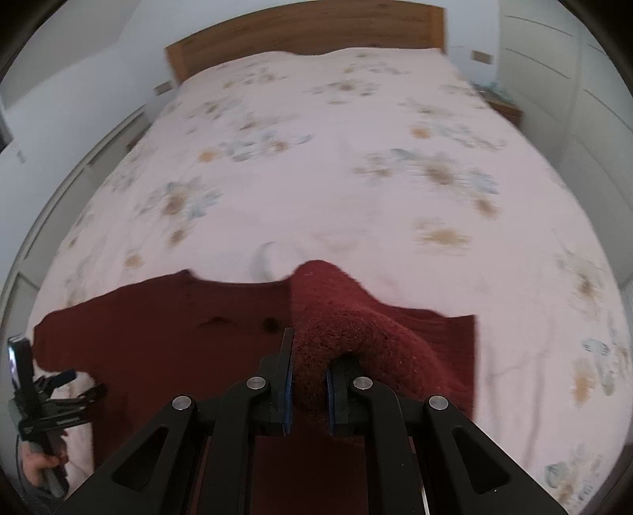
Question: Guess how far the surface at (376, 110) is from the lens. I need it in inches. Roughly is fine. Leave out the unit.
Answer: 23

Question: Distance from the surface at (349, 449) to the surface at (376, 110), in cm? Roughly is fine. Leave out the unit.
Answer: 77

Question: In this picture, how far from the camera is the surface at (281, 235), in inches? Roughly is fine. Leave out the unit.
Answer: 14

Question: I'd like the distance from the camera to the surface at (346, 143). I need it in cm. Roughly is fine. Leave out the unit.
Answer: 49

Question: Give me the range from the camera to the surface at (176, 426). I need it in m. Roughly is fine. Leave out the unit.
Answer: 0.05

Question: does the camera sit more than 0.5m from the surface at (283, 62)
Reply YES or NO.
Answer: YES.

